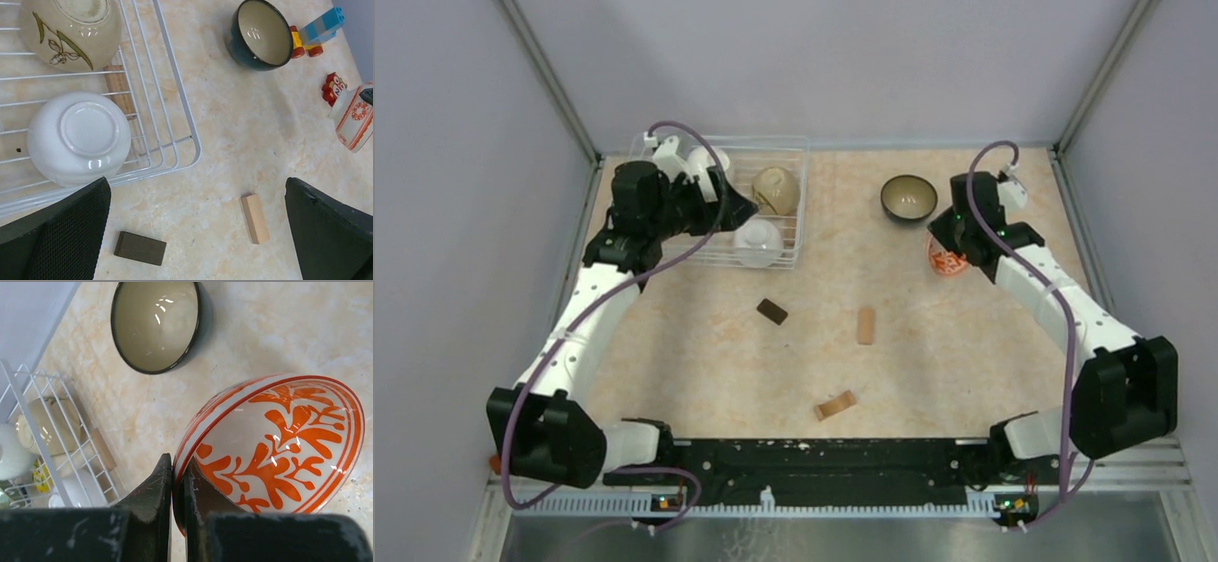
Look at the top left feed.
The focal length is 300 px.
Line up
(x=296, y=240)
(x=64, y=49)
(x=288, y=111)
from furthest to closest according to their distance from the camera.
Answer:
(x=288, y=111)
(x=64, y=49)
(x=296, y=240)

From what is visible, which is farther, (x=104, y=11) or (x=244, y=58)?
(x=244, y=58)

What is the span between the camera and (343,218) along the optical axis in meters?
0.09

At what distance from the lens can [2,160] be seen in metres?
0.34

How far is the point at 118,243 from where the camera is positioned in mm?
365

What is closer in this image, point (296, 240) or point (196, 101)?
point (296, 240)

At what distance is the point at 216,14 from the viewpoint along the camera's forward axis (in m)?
0.54

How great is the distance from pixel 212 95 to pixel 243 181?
149 millimetres

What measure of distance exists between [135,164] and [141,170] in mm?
26

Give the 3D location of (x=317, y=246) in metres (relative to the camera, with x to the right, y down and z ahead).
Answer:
(0.048, 0.039, 0.106)

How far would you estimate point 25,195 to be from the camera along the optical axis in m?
0.34

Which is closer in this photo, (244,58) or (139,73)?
(139,73)

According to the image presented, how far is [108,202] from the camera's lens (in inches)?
5.77

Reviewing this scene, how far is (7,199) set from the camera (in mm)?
329

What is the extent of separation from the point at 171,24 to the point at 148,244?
1.117 ft

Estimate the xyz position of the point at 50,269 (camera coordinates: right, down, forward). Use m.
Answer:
(-0.040, 0.038, 0.089)

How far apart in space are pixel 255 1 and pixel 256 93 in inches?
6.06

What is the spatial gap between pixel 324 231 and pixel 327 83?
62.3cm

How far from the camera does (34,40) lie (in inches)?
13.20

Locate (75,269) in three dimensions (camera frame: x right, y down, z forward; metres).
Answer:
(-0.039, 0.046, 0.107)

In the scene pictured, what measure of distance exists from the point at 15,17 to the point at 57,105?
0.16 m

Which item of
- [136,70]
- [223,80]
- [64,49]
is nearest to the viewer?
[64,49]

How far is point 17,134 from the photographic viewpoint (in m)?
0.35
